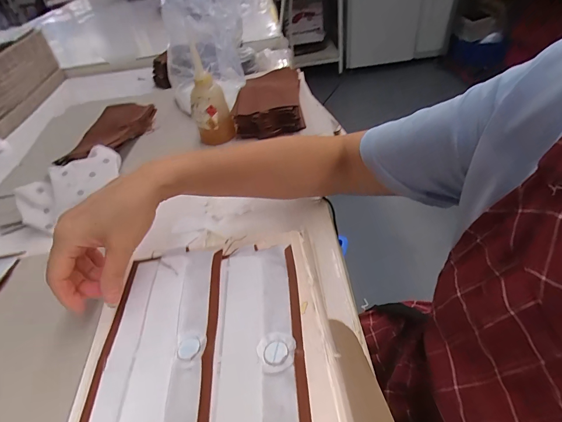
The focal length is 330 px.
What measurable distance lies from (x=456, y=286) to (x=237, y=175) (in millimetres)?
238

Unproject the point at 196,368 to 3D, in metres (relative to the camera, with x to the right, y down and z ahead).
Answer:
(-0.072, 0.134, 0.280)

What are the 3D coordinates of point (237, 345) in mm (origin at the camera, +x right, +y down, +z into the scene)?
(-39, 120, 293)

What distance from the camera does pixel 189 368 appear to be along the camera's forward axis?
282mm

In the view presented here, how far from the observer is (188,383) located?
274 millimetres

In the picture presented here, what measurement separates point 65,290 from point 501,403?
0.361 m

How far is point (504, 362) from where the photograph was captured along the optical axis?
23.4 centimetres

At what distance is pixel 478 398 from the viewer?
0.246m

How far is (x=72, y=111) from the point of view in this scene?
0.770 meters

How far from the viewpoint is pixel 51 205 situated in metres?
0.482

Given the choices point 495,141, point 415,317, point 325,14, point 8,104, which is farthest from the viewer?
point 325,14

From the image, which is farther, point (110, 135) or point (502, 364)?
point (110, 135)

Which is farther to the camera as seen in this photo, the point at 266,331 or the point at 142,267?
the point at 142,267

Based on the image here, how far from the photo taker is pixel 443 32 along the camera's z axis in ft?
6.899

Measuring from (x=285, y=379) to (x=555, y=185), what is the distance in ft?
0.777

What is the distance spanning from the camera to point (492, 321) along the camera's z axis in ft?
0.798

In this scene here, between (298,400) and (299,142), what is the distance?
256mm

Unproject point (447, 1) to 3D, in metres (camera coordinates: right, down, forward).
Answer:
(0.976, -1.229, 1.926)

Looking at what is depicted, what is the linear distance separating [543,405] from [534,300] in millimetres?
64

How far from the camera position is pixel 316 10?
2.442m

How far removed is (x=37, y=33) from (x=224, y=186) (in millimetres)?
852

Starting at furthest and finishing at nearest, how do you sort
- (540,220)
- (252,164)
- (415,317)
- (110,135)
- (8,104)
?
1. (8,104)
2. (110,135)
3. (415,317)
4. (252,164)
5. (540,220)

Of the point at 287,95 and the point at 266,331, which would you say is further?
the point at 287,95
